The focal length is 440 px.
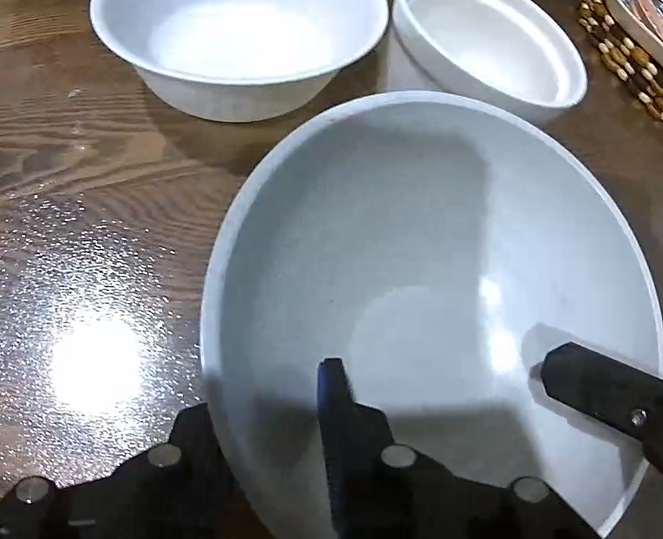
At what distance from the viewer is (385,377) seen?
0.142 m

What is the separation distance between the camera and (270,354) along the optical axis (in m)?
0.114

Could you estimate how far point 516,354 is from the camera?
0.490ft

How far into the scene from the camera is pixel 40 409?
11.9cm

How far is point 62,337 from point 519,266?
0.165m

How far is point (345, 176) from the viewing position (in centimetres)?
12.6

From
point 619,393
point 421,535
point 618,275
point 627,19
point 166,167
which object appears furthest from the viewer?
point 627,19

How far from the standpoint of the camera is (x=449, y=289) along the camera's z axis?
155 mm

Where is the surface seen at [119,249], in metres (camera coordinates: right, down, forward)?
(-0.076, -0.007, 0.145)

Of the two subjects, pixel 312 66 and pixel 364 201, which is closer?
pixel 364 201

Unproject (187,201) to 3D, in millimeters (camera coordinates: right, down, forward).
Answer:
(-54, -25, 157)

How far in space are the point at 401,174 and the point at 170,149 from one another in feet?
0.306

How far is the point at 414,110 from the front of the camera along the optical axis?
0.399 ft

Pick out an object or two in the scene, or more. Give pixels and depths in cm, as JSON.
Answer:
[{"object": "large pale grey bowl", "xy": [428, 252], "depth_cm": 15.1}, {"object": "straight-walled white bowl", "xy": [488, 37], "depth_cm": 17.6}, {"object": "wide white bowl", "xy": [238, 23], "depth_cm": 18.4}]

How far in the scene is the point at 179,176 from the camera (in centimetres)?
16.0

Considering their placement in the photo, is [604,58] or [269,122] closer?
[269,122]

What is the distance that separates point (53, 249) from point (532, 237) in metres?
0.176

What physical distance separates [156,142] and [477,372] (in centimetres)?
15.3
